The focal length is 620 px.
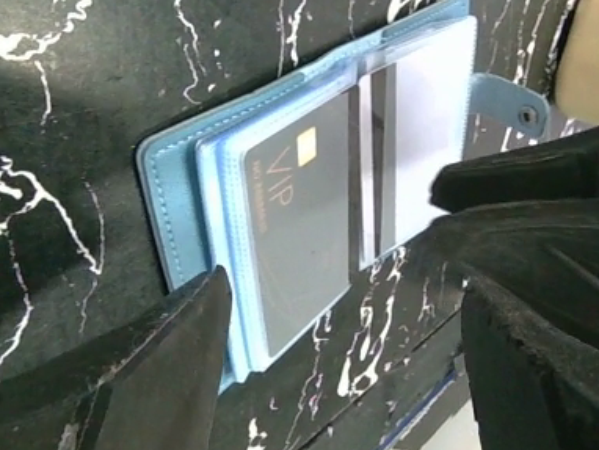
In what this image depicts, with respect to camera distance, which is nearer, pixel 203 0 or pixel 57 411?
pixel 57 411

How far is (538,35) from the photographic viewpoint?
334mm

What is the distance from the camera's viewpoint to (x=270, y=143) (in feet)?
0.564

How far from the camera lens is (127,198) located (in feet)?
0.519

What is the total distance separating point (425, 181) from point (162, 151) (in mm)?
139

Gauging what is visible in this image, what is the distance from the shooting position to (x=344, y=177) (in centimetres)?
21.1

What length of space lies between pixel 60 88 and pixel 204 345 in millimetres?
62

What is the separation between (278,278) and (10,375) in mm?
81

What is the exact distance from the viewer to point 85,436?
74 mm

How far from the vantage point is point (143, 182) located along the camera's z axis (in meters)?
0.158

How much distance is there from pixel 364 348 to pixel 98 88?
212mm

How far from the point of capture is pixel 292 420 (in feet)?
0.920

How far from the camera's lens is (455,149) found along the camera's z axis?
272 millimetres

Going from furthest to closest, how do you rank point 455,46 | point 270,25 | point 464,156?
point 464,156, point 455,46, point 270,25

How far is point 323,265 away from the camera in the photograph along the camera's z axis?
0.223 metres

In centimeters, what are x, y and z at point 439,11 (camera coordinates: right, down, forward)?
(5.5, -8.4, 23.5)

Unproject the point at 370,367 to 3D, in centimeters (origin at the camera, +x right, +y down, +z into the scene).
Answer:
(3.8, 7.6, 32.8)

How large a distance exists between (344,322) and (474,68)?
0.442 feet

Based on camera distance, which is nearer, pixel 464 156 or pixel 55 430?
pixel 55 430

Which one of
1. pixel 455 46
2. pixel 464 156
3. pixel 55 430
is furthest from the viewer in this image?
pixel 464 156

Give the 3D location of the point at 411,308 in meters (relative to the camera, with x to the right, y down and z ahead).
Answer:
(0.063, 0.046, 0.342)

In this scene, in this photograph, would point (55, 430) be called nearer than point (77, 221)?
Yes

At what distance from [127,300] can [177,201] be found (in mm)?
32
